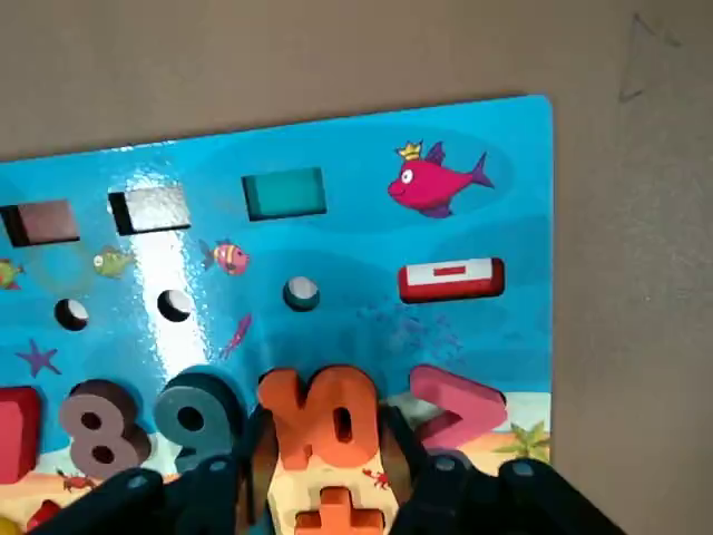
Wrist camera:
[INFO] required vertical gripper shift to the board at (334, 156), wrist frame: up: 9.1 cm
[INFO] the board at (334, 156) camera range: 13.3 cm
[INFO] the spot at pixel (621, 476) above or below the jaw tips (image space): below
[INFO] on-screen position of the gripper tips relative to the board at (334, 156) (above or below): below
